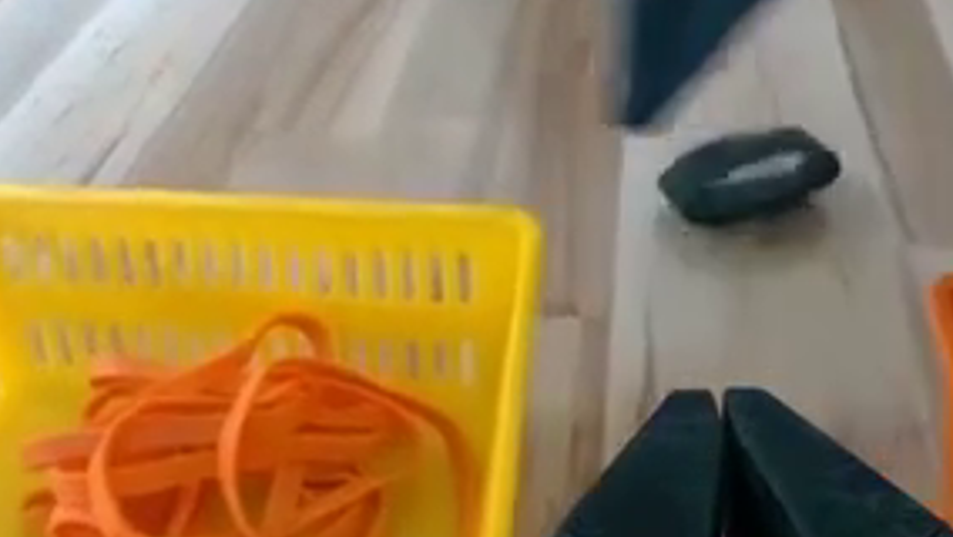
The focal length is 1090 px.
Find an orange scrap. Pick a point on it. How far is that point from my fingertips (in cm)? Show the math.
Where the fingertips would meet: at (729, 444), depth ≈ 11.0 cm
Orange scrap: at (229, 478), depth ≈ 22.8 cm
Forward = object depth - fingertip depth = 22.8 - 11.0 = 11.8 cm
Right of the fingertips ≈ -9.4 cm
Down from the fingertips ≈ 2.8 cm
Distance = sqrt(forward^2 + right^2 + down^2) = sqrt(11.8^2 + (-9.4)^2 + 2.8^2) = 15.3 cm
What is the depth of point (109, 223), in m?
0.261
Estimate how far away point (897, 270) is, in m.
0.342
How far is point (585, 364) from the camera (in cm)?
30.4
